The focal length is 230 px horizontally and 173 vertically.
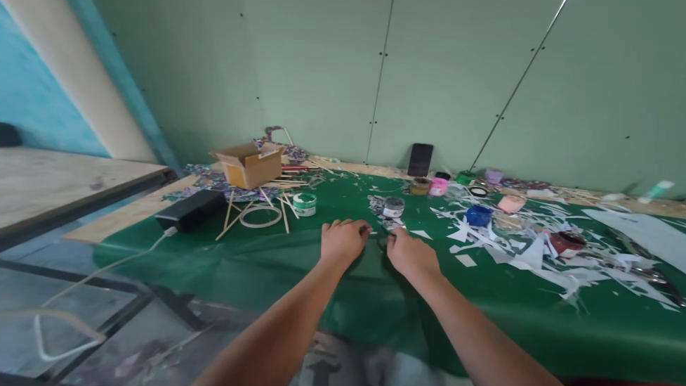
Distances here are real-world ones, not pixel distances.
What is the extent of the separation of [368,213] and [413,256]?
227 mm

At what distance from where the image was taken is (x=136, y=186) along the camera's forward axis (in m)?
0.715

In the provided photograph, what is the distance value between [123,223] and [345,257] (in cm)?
48.3

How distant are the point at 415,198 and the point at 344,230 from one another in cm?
33.4

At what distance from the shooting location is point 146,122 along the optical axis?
90.8 centimetres

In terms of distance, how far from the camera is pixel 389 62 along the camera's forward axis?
2.168ft

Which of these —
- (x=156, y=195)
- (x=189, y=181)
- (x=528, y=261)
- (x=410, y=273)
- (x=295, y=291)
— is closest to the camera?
(x=295, y=291)

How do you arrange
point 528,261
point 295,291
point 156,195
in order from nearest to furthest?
point 295,291, point 528,261, point 156,195

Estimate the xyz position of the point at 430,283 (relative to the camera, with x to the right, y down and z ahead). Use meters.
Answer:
(0.126, 0.174, 0.317)

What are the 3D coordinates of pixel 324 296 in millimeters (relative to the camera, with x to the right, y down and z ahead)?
(-24, 182, 301)

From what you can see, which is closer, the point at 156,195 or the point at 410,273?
the point at 410,273

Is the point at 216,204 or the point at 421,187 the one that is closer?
the point at 216,204

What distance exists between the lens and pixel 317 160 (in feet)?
2.896

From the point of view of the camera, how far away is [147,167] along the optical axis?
0.749 metres

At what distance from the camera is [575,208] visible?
67.6 cm

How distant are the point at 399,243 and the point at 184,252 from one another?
37.7 centimetres

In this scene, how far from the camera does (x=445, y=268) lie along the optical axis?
41.2cm

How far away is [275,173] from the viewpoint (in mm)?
689

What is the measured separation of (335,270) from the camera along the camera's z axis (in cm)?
33.7

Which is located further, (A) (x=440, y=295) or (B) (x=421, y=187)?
(B) (x=421, y=187)

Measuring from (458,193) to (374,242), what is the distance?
38.7cm

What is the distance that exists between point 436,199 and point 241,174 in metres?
0.549

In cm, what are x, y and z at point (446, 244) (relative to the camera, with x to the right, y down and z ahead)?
(22.3, 14.7, 47.4)
